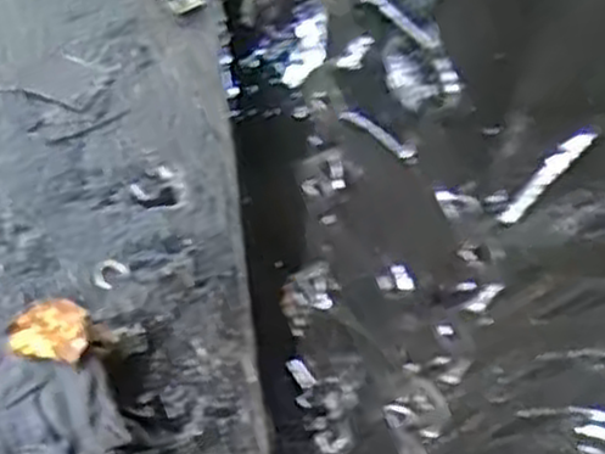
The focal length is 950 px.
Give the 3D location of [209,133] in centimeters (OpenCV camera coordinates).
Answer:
(-7.4, -7.4, 75.4)

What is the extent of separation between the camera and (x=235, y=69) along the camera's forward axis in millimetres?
787

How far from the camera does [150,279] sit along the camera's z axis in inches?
26.32

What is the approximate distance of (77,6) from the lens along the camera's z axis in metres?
0.84

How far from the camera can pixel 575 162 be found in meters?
0.30

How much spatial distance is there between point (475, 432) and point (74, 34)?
21.23 inches

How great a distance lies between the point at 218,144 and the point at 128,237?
11.1cm

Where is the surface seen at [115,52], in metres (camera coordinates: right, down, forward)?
(-0.159, -0.147, 0.805)

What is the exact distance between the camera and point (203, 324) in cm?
64.5

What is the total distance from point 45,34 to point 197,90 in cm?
15.2

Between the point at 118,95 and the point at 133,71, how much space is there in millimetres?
30

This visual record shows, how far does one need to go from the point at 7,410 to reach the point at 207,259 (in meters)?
0.18

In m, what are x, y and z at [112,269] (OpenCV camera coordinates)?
(-0.136, 0.030, 0.669)

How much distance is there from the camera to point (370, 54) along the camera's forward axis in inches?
13.90

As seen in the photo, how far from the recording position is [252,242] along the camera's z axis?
68.0cm

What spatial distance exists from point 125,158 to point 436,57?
0.47m

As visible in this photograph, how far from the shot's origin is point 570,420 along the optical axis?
1.496ft

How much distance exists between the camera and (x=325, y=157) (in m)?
0.39
